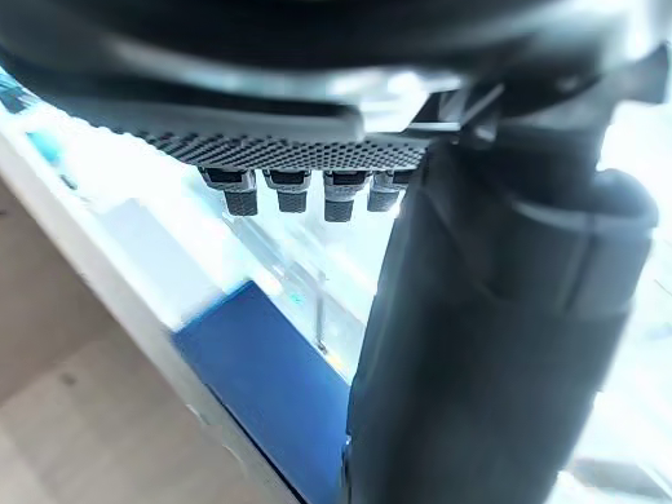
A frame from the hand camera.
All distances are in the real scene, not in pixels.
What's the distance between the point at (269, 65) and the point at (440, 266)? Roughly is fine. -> 3cm
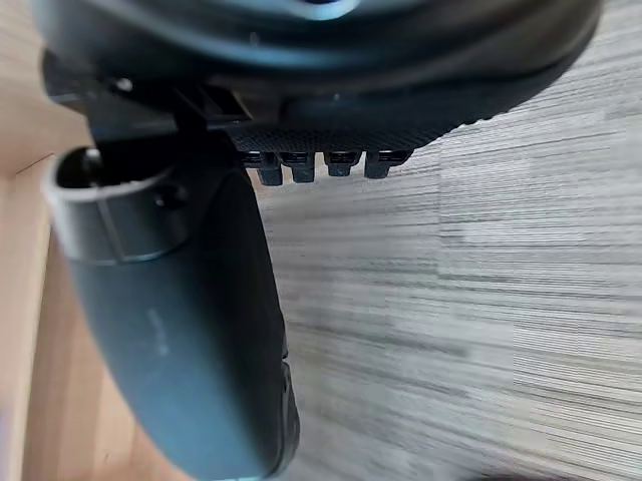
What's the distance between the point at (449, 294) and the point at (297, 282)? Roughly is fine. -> 38cm
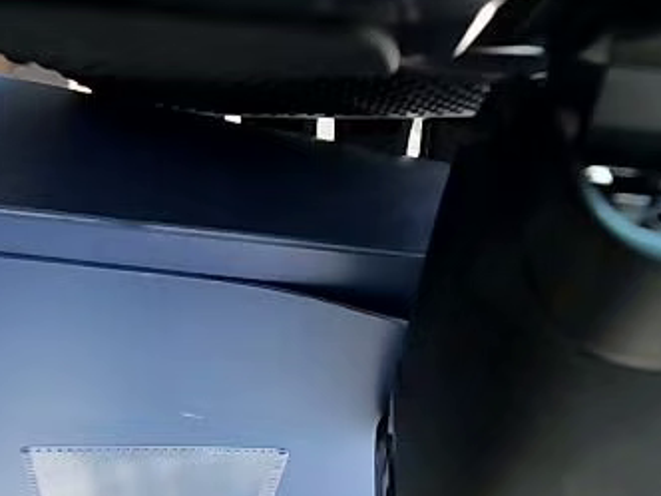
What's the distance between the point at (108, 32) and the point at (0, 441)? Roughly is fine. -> 10cm
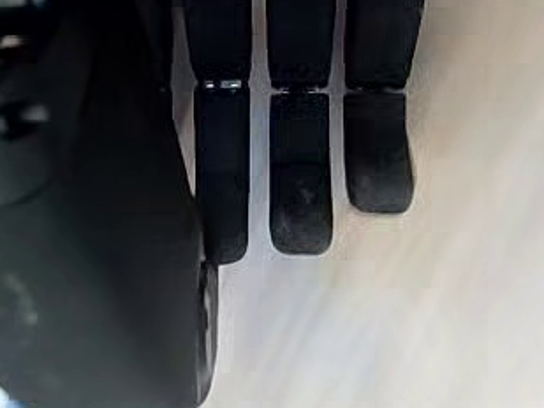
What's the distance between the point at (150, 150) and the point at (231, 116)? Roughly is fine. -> 8cm
